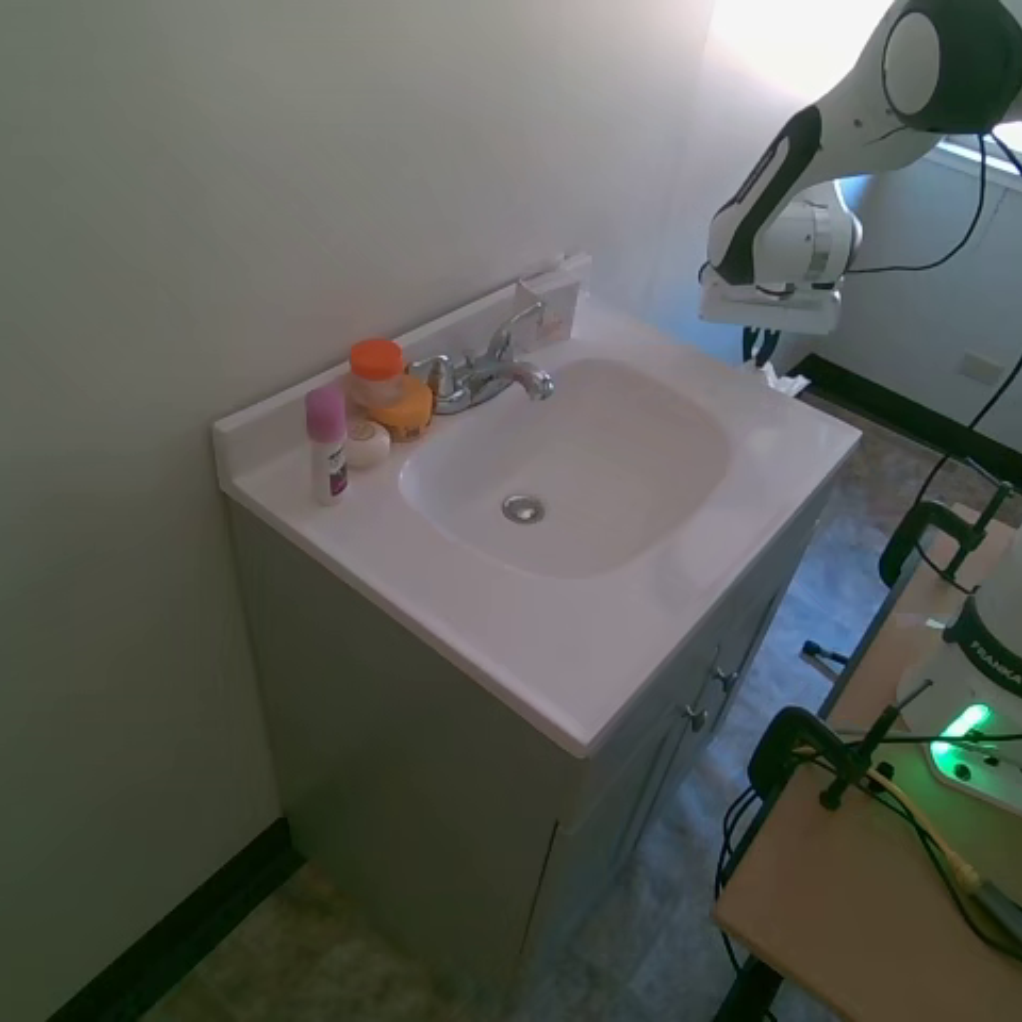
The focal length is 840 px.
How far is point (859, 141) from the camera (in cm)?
80.4
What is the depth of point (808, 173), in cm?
84.8
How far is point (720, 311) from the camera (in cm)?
119.1
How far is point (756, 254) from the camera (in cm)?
96.8
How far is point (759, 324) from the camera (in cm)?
119.7
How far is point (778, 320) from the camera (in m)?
1.188
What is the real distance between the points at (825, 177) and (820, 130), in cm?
4.7
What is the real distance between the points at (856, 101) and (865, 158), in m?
0.054
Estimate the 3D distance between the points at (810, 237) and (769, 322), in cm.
22.0
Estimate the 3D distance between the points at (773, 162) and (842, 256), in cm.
16.9
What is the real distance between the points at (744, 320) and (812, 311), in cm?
9.3
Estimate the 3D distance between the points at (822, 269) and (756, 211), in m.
0.132
